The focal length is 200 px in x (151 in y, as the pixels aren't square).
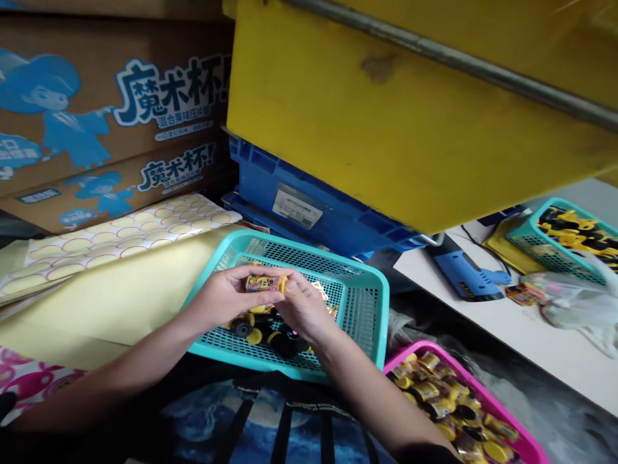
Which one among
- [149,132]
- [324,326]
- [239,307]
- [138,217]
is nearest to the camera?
[239,307]

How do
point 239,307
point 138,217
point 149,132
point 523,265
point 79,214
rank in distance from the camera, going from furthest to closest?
point 523,265 > point 138,217 > point 79,214 > point 149,132 > point 239,307

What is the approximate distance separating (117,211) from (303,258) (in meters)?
0.44

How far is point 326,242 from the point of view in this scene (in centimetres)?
50.2

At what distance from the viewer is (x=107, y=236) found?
13.31 inches

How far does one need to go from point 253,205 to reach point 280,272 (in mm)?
328

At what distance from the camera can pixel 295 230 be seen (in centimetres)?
49.7

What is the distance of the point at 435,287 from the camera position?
58.4cm

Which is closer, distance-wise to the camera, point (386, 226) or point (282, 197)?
point (386, 226)

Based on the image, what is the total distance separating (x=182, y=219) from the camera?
0.41 m

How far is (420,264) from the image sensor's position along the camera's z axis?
1.992 feet

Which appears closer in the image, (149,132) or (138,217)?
(149,132)

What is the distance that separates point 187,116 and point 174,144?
0.07 m

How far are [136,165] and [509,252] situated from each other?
41.89 inches

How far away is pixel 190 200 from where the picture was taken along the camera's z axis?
48.8 cm

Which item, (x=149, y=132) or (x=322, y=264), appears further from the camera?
(x=322, y=264)

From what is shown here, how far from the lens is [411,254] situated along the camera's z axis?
606 mm

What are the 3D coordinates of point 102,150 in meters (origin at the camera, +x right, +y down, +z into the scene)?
(-0.301, -0.159, 0.243)

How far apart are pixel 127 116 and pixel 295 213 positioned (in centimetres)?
33.7

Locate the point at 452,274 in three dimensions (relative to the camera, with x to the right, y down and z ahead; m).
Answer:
(0.352, 0.145, 0.597)

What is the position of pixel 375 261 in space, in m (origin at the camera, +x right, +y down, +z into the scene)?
(0.239, 0.147, 0.824)

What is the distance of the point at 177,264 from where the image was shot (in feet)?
1.12

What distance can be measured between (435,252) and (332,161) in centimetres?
50.4
